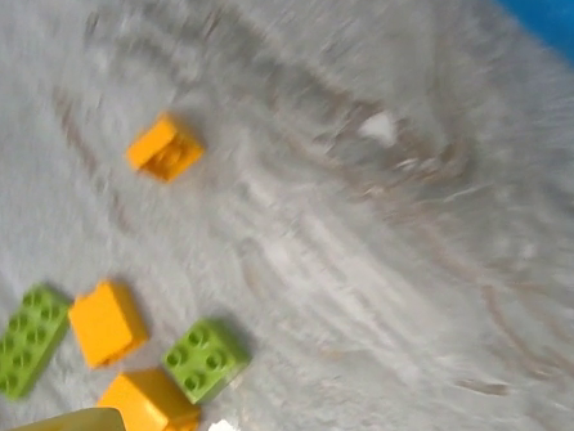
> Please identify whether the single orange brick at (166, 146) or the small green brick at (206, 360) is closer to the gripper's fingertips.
small green brick
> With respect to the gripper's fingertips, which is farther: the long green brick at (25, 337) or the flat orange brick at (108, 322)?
long green brick
